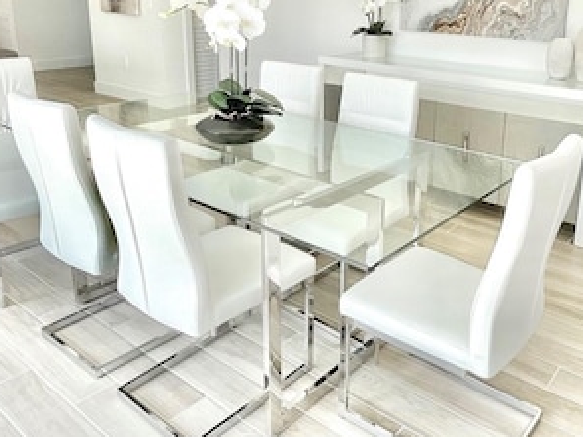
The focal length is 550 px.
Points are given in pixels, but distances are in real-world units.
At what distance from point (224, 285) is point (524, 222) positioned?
0.95 metres

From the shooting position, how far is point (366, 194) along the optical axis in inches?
81.2

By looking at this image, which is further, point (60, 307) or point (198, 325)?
point (60, 307)

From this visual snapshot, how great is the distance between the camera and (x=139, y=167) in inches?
59.3

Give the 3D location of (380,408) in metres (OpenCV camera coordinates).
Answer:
(0.31, 0.62, 1.94)

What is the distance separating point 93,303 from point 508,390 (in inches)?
68.2

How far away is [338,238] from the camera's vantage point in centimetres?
182

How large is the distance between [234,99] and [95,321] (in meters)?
1.07

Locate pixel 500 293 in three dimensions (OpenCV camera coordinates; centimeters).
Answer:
(52, 18, 133)

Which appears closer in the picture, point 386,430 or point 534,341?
point 386,430

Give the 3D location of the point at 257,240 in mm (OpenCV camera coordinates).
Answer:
(-106, 62, 2041)

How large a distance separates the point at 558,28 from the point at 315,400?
2385mm

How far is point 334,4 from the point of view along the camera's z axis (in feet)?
12.9

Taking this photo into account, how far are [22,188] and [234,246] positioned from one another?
1.15 m

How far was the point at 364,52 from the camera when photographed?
3621mm

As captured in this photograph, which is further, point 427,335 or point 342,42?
point 342,42

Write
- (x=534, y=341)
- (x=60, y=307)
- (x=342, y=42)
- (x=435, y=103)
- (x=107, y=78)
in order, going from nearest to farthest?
(x=534, y=341)
(x=60, y=307)
(x=435, y=103)
(x=342, y=42)
(x=107, y=78)

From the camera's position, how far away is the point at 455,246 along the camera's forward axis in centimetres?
292

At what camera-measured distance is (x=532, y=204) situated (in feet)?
3.95

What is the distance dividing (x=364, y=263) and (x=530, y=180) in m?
0.60

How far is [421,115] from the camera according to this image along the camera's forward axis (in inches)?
126

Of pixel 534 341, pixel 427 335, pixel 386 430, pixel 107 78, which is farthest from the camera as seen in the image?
pixel 107 78

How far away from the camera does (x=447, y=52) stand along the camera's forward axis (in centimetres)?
341
